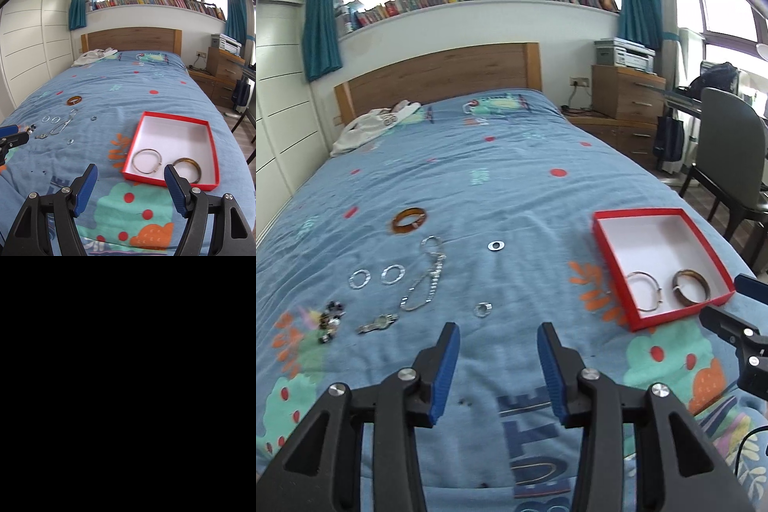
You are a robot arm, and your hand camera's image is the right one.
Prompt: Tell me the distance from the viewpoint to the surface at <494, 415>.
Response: 218 millimetres.

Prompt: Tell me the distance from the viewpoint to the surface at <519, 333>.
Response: 283 millimetres.

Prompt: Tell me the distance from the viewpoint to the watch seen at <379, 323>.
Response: 303 millimetres.

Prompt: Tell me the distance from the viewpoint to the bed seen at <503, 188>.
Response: 534 millimetres.

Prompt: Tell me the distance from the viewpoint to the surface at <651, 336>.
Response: 263 millimetres.

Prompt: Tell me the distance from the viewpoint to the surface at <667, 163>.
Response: 1612 millimetres.

